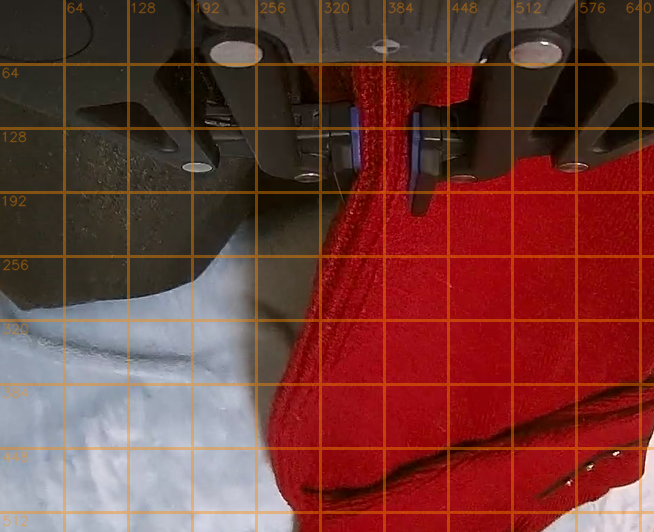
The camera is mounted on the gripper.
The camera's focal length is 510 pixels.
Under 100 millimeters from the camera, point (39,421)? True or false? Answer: False
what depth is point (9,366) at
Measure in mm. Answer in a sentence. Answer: It's roughly 269 millimeters from the lens.
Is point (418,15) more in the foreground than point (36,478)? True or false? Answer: True
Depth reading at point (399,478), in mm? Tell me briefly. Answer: Estimated at 373 millimeters.
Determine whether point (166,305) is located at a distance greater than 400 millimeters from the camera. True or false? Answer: False
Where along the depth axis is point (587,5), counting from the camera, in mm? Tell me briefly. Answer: 48 millimeters or so.
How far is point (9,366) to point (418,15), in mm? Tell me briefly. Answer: Somewhere around 314 millimeters.
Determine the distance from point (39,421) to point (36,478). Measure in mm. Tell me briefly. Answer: ~51 millimeters
